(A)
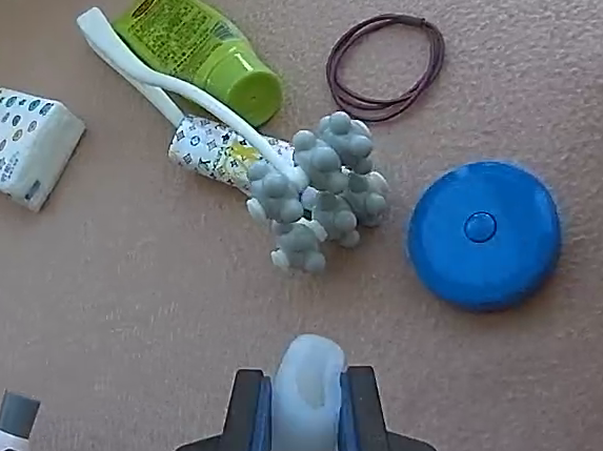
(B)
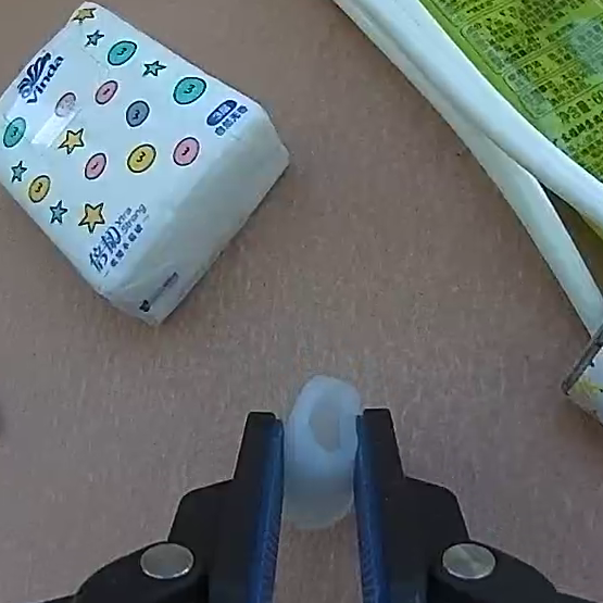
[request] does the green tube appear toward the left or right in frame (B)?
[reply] right
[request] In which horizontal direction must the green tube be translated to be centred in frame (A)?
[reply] right
